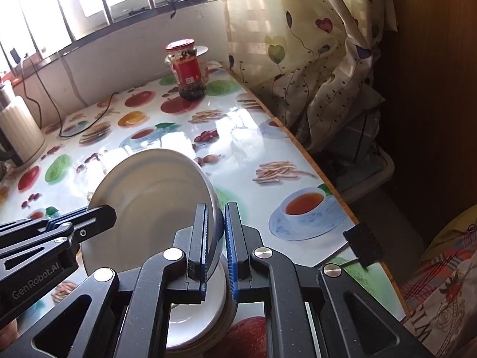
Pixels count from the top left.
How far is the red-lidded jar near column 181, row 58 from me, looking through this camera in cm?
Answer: Roughly 44.5 cm
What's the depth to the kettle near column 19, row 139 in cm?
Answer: Roughly 44.0 cm
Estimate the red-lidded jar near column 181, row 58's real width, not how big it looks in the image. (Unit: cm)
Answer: Roughly 5.9 cm
